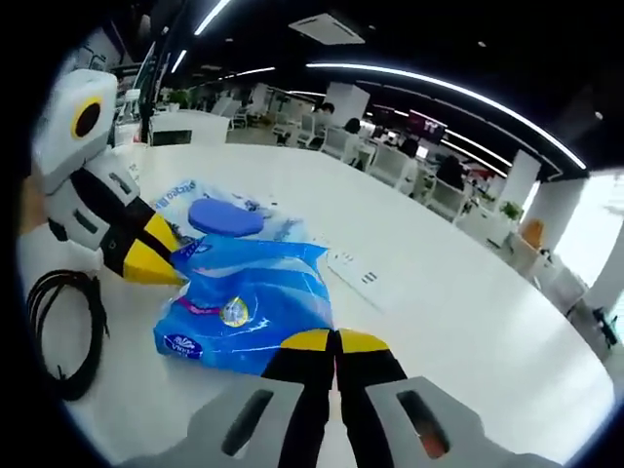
> Please report the distance between the lens and point (312,64).
[A] 176cm
[B] 798cm
[C] 375cm
[C]
> For point (439,213) and point (476,108), which is farther from the camera?
[A] point (476,108)
[B] point (439,213)
[A]
> Is point (481,228) or point (178,321) the nearer one?
[A] point (178,321)
[B] point (481,228)
[A]
> Not the pixel distance, the real one: how far is point (439,213) from point (178,321)?
[A] 255cm
[B] 175cm
[A]
